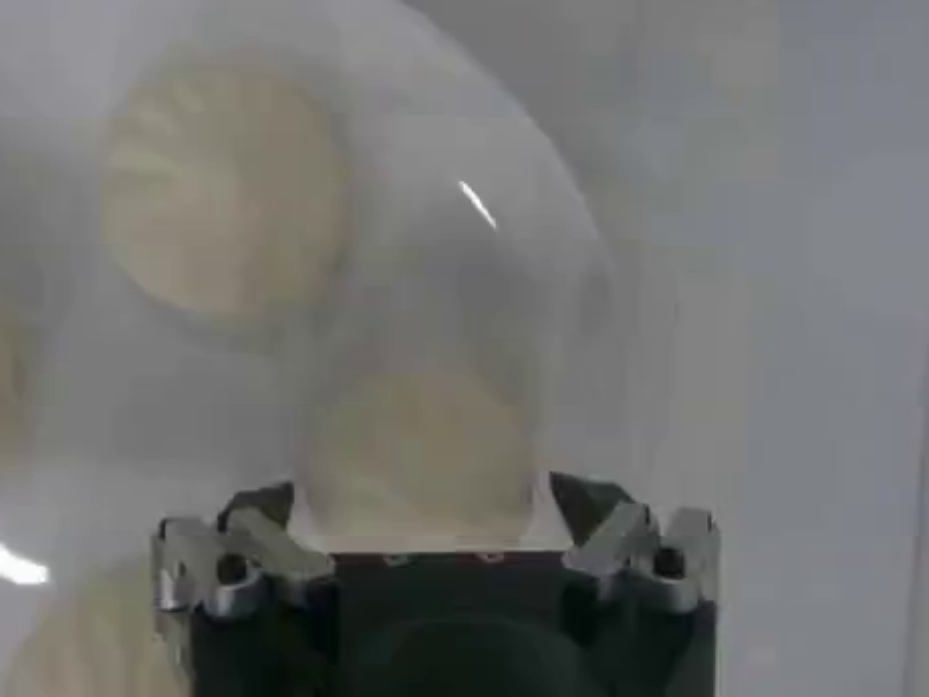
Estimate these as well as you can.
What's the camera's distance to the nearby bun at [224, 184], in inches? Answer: about 8.7 in
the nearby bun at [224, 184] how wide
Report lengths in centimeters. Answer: about 7.7 cm
